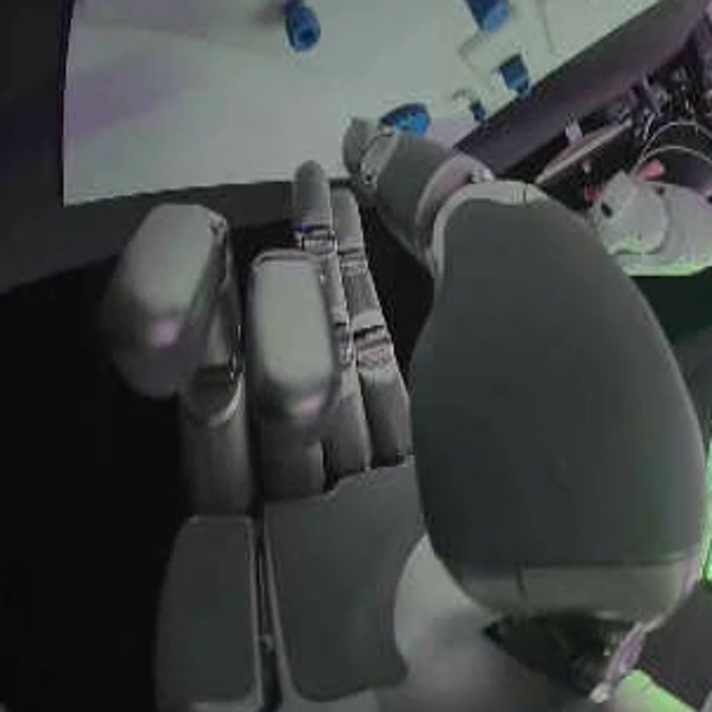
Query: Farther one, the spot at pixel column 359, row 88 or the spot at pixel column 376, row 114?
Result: The spot at pixel column 376, row 114.
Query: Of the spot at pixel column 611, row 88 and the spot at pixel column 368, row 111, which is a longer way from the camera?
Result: The spot at pixel column 611, row 88.
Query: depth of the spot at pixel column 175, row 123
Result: 13.3 cm.
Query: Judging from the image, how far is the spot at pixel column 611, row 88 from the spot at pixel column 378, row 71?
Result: 57.2 cm.
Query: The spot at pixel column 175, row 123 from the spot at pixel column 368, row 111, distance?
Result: 13.9 cm.
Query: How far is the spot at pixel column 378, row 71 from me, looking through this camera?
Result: 16.4 cm.
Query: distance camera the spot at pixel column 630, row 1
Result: 13.4 cm.
